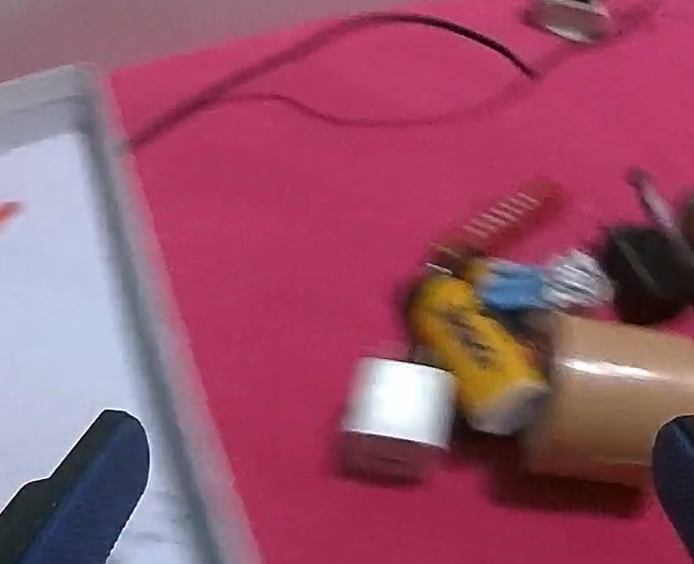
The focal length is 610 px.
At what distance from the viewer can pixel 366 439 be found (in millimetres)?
179

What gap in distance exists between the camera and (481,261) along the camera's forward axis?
246 millimetres

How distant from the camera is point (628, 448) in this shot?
0.160 metres

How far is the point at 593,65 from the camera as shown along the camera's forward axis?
0.408 m

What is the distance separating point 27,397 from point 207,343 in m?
0.073

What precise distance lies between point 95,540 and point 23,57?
1.199ft

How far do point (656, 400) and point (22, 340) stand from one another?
226 millimetres

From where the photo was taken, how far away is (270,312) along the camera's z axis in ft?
0.788

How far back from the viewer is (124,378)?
0.209 metres

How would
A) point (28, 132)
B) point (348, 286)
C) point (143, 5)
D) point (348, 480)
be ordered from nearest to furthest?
point (348, 480) → point (348, 286) → point (28, 132) → point (143, 5)

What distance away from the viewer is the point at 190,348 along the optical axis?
0.227 metres

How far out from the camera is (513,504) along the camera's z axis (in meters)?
0.183

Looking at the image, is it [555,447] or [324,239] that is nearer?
[555,447]

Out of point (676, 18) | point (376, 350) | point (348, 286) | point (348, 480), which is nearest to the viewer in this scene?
point (348, 480)

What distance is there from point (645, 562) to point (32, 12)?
0.437 metres

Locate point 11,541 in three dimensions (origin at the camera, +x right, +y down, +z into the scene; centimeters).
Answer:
(-5.0, 3.8, 7.4)

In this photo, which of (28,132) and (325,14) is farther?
(325,14)

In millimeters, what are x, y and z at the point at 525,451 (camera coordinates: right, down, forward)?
(55, 54, 181)

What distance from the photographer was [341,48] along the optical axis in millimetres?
412

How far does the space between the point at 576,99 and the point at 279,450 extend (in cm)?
30.0

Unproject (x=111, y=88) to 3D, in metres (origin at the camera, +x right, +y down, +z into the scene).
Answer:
(-0.159, -0.127, 0.374)

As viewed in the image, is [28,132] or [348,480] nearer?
[348,480]

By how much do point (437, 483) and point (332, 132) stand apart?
0.209 metres
